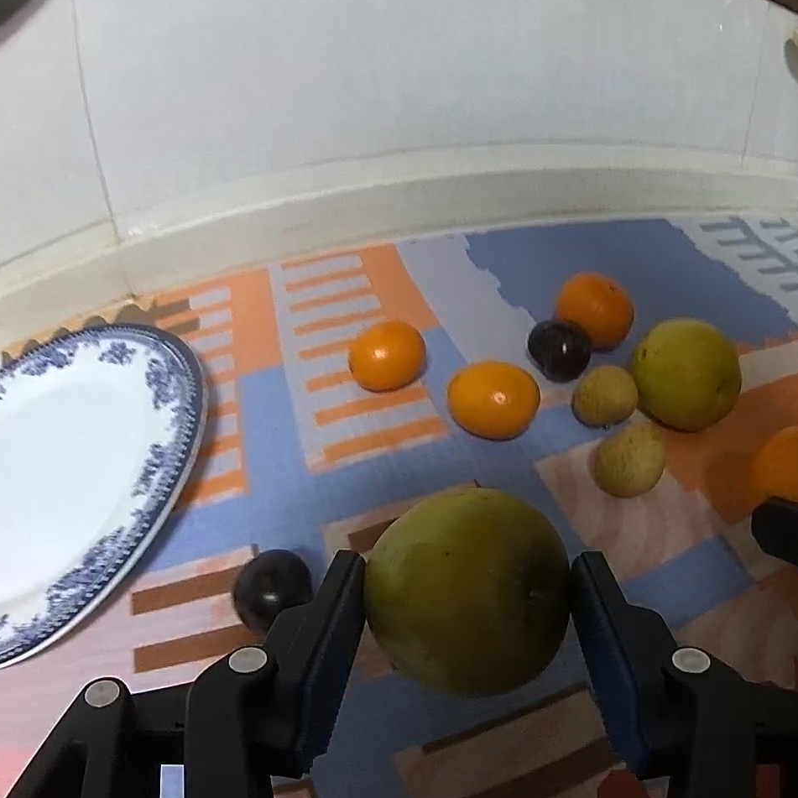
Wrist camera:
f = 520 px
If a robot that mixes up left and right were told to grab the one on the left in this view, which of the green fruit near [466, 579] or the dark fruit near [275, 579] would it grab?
the green fruit
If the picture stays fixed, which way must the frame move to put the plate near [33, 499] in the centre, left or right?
left
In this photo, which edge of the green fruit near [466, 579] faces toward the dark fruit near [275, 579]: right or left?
left
